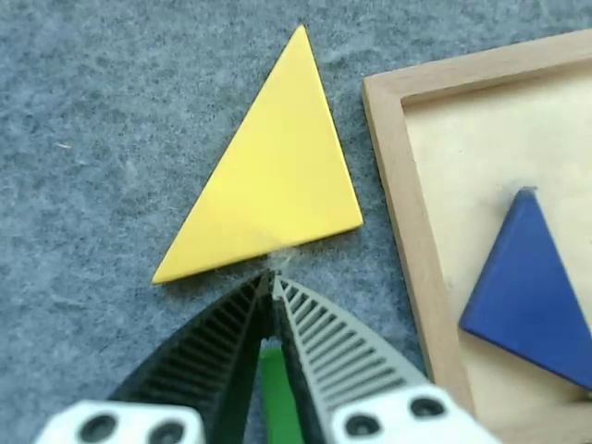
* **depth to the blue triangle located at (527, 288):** 0.13m
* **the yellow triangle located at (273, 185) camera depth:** 0.13m
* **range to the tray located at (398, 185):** 0.13m
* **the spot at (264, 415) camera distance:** 0.13m
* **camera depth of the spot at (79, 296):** 0.14m
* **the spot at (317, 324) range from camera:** 0.10m
